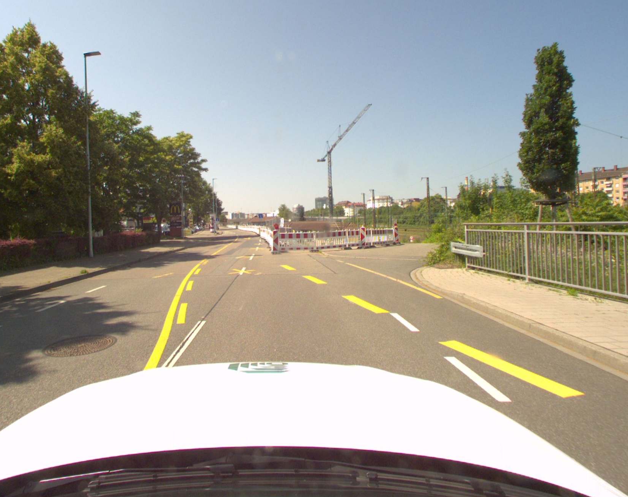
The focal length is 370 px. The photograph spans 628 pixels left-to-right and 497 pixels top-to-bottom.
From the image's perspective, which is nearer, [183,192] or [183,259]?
[183,259]

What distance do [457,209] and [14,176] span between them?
102ft

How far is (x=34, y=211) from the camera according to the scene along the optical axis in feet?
47.3

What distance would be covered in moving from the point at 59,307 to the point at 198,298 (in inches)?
109

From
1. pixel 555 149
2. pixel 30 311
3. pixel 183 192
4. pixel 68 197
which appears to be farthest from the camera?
pixel 183 192

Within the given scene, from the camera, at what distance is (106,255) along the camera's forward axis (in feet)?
61.2

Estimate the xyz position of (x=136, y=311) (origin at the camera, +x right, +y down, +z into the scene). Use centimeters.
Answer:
(-325, 114, 633)

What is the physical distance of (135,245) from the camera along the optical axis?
23.9 meters

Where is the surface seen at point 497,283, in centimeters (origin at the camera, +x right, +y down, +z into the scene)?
(391, 71, 898)

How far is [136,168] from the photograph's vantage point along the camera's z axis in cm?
2983

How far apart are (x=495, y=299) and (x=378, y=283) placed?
2.78m

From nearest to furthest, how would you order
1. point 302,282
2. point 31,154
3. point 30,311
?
point 30,311
point 302,282
point 31,154

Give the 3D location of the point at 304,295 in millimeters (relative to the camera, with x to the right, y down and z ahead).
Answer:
(-266, 940, 7803)

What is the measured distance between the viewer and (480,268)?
11501 mm

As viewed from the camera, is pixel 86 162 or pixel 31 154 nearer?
pixel 31 154

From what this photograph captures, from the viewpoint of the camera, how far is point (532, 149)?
36.3 ft

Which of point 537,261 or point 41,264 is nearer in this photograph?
point 537,261

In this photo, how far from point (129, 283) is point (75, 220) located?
32.5 feet

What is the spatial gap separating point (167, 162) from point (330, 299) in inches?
1538

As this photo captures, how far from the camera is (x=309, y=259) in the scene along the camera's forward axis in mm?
15574

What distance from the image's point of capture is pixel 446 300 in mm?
7482

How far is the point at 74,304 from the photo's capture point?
23.0 ft

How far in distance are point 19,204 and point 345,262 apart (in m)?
14.7
